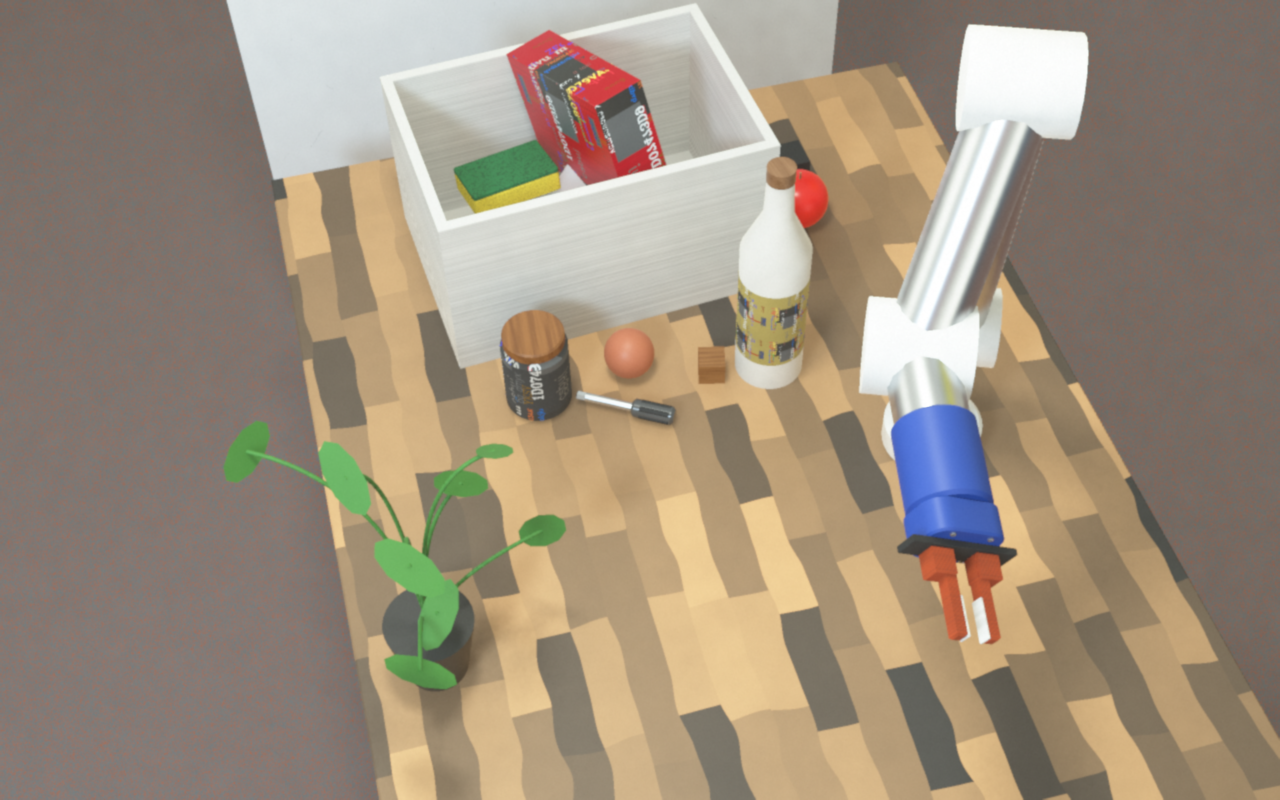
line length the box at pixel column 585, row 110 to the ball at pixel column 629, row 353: 0.27 m
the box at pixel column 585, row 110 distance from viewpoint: 1.74 m
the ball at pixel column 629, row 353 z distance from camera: 1.79 m
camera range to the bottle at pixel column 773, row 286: 1.69 m
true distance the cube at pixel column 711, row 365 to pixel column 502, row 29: 0.72 m
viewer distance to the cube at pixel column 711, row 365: 1.81 m
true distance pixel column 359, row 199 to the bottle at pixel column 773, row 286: 0.60 m
